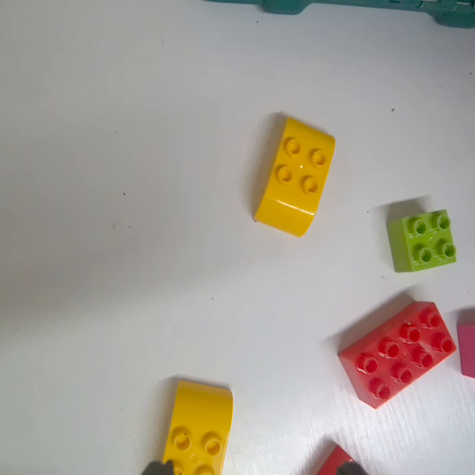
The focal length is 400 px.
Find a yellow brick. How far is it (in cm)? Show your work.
Location: (305, 150)
Edges: (272, 169), (324, 187)
Size in the image = √((324 - 272)² + (187 - 169)²) = 55 px
Real size ≈ 3.1 cm
Depth = focal length × real size / size in the image = 400 × 3.1 / 55 = 22.5 cm
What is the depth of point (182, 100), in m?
0.234
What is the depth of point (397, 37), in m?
0.265
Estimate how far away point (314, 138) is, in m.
0.230
